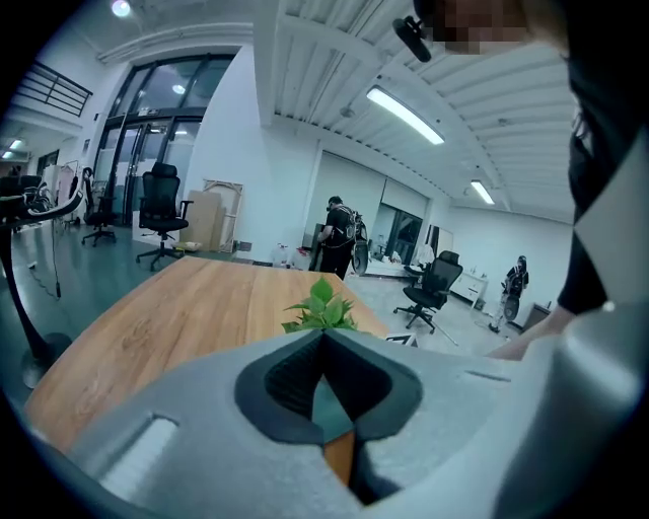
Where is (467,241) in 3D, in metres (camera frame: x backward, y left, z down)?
(-3.596, -4.284, -0.478)

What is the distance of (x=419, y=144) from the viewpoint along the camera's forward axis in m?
2.127

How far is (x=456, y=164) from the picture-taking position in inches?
86.58

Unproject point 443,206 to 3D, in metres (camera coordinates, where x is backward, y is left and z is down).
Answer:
(-4.042, -3.786, -1.644)

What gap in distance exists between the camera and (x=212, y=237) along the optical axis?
2.217m

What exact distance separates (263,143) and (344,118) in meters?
1.493

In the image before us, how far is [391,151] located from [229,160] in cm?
318.8

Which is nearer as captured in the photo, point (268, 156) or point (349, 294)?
point (349, 294)

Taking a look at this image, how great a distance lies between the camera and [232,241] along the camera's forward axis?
241.1cm

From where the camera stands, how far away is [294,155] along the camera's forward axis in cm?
255.8

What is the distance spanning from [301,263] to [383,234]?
2.534 metres

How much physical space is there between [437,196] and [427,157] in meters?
1.943

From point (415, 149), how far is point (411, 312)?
116.95 inches

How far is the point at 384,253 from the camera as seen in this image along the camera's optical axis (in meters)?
4.199

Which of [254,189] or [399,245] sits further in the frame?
[399,245]

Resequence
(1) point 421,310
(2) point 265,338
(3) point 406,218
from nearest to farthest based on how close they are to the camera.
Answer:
(2) point 265,338, (1) point 421,310, (3) point 406,218

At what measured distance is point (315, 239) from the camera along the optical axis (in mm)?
2825

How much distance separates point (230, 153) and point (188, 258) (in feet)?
8.258

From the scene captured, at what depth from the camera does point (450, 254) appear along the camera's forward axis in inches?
74.94

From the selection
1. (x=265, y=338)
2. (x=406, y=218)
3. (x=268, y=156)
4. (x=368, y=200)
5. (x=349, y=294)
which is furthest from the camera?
(x=406, y=218)

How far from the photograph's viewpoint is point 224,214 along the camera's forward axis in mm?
2300

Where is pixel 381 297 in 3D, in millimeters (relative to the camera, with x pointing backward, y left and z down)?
(-2744, -1072, 754)

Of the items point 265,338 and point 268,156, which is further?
point 268,156
